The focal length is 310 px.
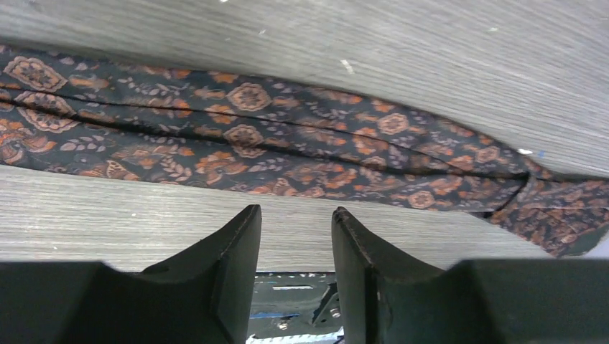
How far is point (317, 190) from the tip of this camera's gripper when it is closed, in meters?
0.06

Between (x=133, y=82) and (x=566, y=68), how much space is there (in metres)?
0.25

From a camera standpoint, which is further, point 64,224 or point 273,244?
point 273,244

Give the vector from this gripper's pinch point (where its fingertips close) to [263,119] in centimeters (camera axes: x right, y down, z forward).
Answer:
(-1.7, -4.8, 1.8)

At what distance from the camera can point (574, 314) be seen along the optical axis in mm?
31

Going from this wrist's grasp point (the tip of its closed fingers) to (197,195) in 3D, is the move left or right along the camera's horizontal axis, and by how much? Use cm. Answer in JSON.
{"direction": "left", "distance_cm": 6.0}

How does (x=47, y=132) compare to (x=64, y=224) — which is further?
(x=64, y=224)

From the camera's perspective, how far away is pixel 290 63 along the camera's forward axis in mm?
152

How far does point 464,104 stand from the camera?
197 mm

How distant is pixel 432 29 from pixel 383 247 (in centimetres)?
12.5

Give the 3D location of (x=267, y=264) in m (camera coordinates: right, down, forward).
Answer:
(-0.027, 0.071, 0.251)

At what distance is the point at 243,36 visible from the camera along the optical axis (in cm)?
13.9

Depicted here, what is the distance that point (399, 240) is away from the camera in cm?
27.7

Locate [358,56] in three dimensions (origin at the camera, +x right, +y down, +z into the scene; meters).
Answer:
(0.030, -0.061, 0.158)

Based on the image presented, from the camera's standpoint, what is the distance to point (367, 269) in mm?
77

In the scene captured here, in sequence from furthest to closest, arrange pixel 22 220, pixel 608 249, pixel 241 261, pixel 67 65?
pixel 608 249, pixel 22 220, pixel 67 65, pixel 241 261

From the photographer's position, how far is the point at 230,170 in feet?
0.59

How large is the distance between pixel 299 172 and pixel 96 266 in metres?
0.16

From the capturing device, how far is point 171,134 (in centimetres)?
15.9

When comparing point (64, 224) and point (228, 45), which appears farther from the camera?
point (64, 224)

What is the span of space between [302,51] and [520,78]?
14.5 cm

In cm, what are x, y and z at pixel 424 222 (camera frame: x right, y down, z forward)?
(10.8, 4.1, 27.0)

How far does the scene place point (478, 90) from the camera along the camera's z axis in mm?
192

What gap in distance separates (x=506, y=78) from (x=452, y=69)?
44mm

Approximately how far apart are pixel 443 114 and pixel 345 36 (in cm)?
8.9

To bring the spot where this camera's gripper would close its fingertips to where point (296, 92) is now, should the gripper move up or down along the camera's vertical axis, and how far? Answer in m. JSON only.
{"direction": "up", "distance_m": 0.061}

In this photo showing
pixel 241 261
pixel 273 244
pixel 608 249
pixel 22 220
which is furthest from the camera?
pixel 608 249
